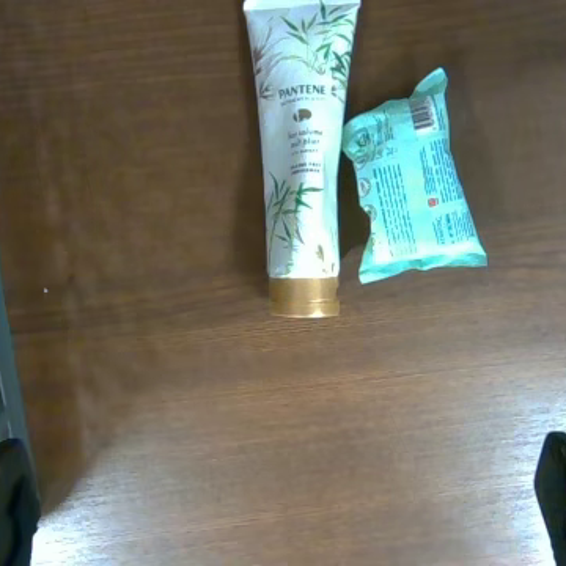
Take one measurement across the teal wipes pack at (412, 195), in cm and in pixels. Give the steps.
Actual size ~ 11.0 cm
Edge pixels: (399, 100), (423, 268)
Size in pixels = sqrt((423 - 399)**2 + (268 - 100)**2) = 170 px
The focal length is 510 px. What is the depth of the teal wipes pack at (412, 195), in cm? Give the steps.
Depth = focal length * actual size / size in pixels = 510 * 11.0 / 170 = 33.0 cm
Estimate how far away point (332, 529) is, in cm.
40.8
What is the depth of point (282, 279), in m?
0.33
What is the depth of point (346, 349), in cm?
38.5
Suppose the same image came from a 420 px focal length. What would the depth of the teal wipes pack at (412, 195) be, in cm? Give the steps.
Depth = focal length * actual size / size in pixels = 420 * 11.0 / 170 = 27.2 cm
